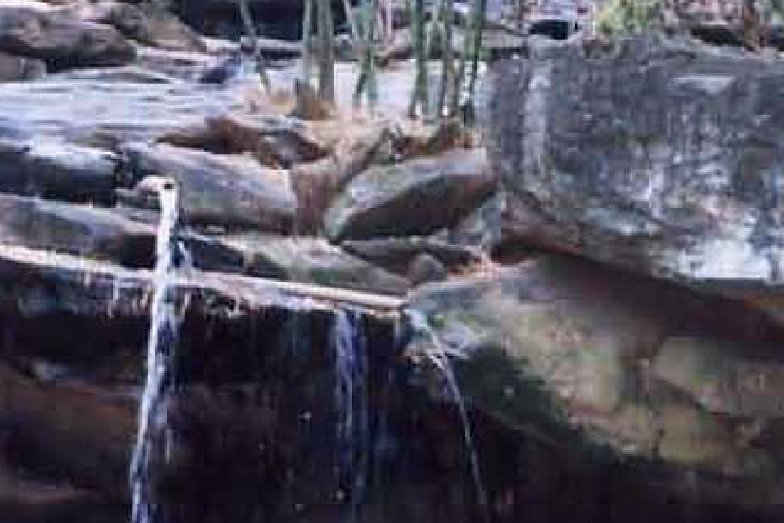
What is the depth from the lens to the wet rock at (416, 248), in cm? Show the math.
Opposite edges: (344, 250), (481, 253)
Real span across the view ≈ 32.4 cm
Apparent span = √((481 − 344)² + (253 − 250)²) = 137 px
Focal length ≈ 1740 px
Distance = focal length × real span ÷ apparent span = 1740 × 32.4 ÷ 137 = 411.5 cm
